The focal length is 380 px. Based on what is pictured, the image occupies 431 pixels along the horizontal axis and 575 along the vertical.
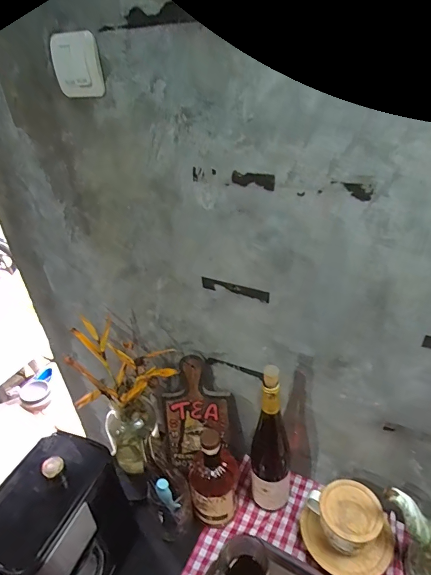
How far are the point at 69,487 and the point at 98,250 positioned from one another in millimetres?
412

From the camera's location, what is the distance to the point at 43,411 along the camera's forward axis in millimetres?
1950

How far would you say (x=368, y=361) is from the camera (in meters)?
0.57

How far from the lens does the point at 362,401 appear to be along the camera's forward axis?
24.53 inches

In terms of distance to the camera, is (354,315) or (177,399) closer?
(354,315)

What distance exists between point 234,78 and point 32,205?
0.51 meters

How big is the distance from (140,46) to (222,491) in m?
0.70

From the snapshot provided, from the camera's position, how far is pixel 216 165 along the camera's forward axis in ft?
1.71

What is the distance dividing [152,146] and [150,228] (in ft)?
0.46

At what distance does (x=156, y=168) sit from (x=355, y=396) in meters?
0.48

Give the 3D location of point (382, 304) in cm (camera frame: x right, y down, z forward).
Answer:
(22.7, 2.3, 51.7)

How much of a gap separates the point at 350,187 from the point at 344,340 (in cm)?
23.4

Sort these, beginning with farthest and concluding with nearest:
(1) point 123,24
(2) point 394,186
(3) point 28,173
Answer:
(3) point 28,173 → (1) point 123,24 → (2) point 394,186

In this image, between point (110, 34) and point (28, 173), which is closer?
point (110, 34)

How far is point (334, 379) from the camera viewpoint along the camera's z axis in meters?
0.62

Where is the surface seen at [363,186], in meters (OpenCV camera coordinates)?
(0.175, -0.120, 0.449)

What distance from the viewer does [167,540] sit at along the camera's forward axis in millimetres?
699

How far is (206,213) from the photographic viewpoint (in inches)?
22.34

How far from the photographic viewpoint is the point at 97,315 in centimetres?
79.7

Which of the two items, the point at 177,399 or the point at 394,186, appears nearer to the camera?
the point at 394,186

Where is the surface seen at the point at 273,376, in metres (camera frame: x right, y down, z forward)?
(0.088, 0.135, 0.576)

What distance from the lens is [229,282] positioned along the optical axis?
2.009 ft

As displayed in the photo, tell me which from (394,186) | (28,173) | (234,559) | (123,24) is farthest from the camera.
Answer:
(28,173)
